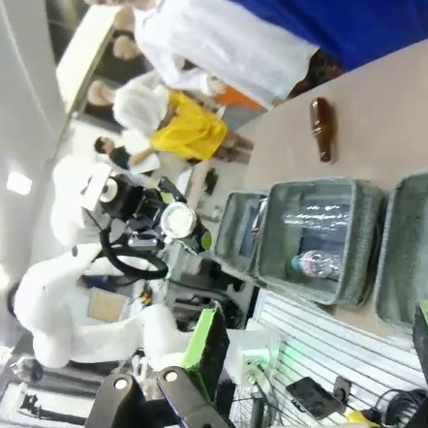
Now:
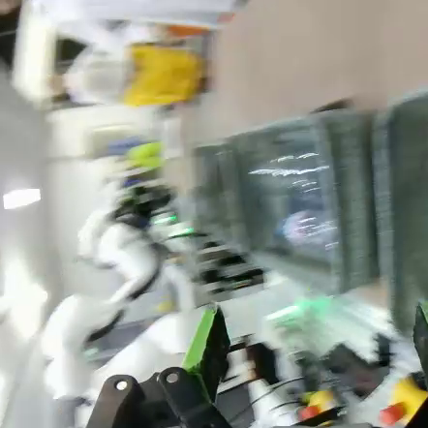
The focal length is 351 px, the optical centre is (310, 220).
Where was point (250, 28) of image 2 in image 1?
[304, 115]
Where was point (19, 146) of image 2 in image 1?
[37, 137]
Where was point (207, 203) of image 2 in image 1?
[221, 240]
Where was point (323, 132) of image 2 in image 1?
[354, 188]
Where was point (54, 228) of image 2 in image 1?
[35, 228]
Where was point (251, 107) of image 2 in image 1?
[286, 174]
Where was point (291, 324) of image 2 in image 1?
[258, 363]
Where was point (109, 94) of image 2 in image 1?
[142, 125]
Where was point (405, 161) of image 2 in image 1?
[402, 214]
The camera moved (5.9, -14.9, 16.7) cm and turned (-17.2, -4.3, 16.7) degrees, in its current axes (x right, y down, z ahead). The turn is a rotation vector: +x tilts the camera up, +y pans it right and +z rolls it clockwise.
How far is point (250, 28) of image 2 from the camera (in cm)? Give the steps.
Same point in image 1: (304, 115)
Lens distortion: too large to triangulate
Depth by eye ~ 71.4 cm
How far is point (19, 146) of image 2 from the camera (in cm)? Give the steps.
Same point in image 1: (37, 137)
Lens distortion: too large to triangulate
Depth by eye ~ 333.1 cm
